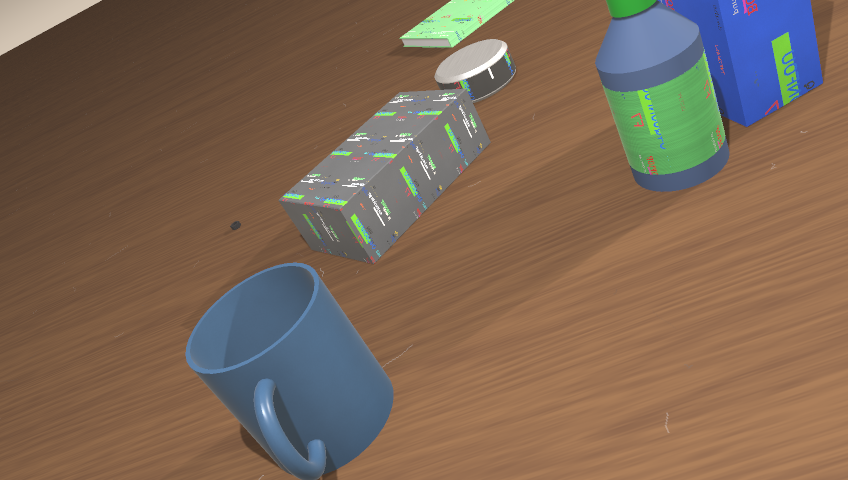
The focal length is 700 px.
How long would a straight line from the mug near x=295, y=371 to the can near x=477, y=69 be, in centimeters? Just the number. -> 44.1
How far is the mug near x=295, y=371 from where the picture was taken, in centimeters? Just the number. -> 38.3
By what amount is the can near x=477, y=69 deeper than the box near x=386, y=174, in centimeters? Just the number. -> 14.6
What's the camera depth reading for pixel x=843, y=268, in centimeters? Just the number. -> 37.2
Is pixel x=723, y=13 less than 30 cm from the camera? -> no
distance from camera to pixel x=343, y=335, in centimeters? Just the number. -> 40.9
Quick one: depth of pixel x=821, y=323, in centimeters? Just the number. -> 35.2
